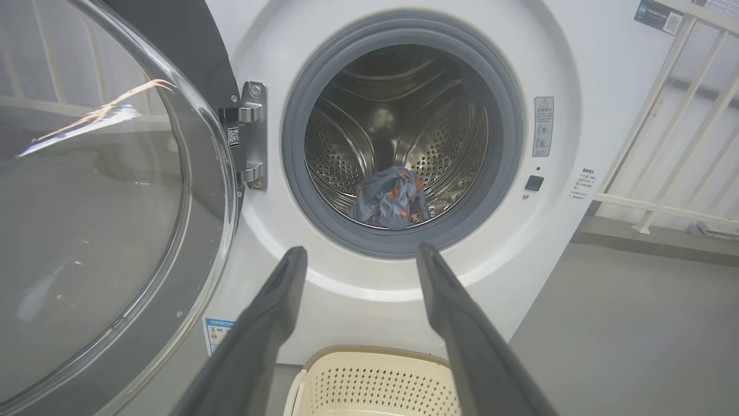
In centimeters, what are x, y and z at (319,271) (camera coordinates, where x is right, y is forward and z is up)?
(-8.0, 45.1, -11.2)

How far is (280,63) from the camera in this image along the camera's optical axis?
0.31 meters

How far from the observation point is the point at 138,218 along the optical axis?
0.21 meters

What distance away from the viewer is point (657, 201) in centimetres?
120.8

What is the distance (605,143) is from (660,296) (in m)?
1.04

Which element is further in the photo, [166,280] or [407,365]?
[407,365]

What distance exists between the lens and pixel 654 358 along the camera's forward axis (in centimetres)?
70.4

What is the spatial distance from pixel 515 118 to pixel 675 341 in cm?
97.1

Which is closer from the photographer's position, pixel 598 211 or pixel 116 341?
pixel 116 341

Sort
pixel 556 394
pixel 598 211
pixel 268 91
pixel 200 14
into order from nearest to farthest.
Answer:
pixel 200 14 < pixel 268 91 < pixel 556 394 < pixel 598 211

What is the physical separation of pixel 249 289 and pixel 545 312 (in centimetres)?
81.0

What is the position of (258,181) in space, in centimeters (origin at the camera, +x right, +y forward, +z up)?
(-14.7, 37.2, 2.7)

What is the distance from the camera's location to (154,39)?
188 millimetres

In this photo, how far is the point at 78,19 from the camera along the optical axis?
0.13 metres

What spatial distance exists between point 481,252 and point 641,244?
1.31 metres

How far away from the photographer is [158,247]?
237 millimetres

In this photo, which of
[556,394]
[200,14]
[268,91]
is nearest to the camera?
[200,14]

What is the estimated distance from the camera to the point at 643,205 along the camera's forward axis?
1218 mm

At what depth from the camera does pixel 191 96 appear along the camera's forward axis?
0.18 meters

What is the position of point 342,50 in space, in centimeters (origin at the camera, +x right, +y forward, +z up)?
(-3.1, 31.2, 16.9)

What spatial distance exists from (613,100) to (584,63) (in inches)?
2.58

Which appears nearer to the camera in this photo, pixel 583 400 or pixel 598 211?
pixel 583 400

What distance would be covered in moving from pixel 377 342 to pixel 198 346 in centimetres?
33.5
